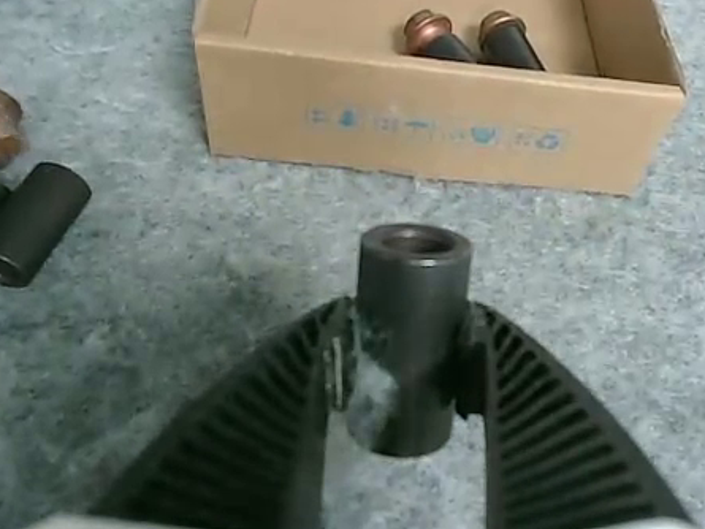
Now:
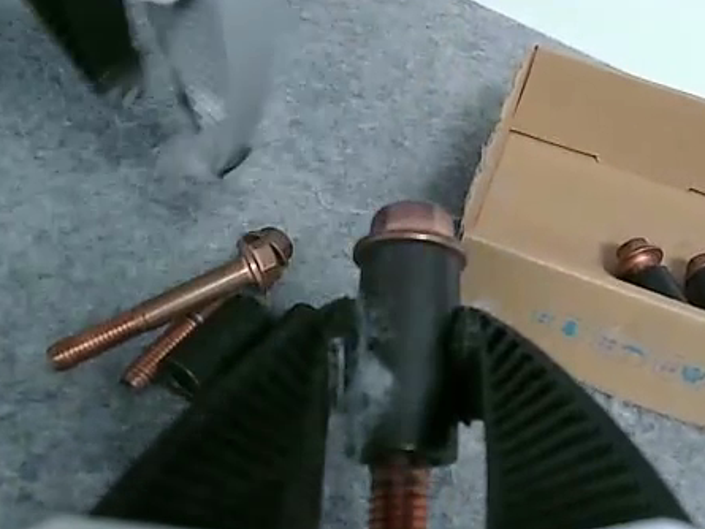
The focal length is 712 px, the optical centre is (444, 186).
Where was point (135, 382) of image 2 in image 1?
out of view
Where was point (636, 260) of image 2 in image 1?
[423, 34]
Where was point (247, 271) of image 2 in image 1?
out of view
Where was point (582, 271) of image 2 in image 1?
[340, 54]
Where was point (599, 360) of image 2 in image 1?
[391, 144]
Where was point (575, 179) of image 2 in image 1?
out of view
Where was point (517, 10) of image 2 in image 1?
out of view
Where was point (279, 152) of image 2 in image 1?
out of view
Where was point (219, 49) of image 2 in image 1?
out of view
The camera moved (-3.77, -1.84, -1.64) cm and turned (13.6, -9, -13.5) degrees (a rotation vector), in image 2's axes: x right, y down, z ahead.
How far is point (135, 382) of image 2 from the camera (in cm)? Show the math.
Same point in image 1: out of view, so can't triangulate
Depth ~ 21.6 cm
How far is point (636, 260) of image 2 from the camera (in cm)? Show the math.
Same point in image 1: (423, 34)
Lens distortion: small
Corrected for the turn = (423, 34) rotated by (-13.6, 9, 13.5) degrees = (550, 216)
Parallax in x = 550 - 636 = -86 px
Pixels from centre = 550 - 444 = 106 px
Depth = (focal length * move right - pixels from centre * move ahead) / parallax = (712 * (-3.77) - 106 * (-1.64)) / (-86) = (-2684.24 - (-173.84)) / (-86) = -2510.4 / (-86) = 29.2 cm
